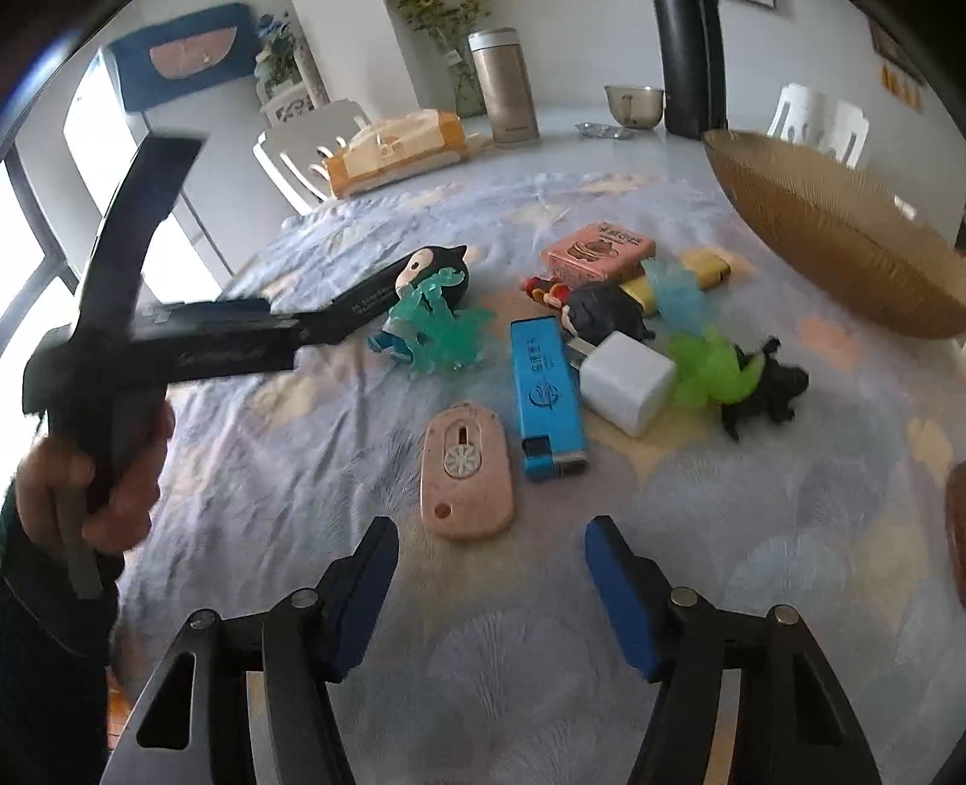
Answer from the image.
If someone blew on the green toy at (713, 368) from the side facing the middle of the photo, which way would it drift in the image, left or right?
right
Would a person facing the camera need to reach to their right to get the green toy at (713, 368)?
no
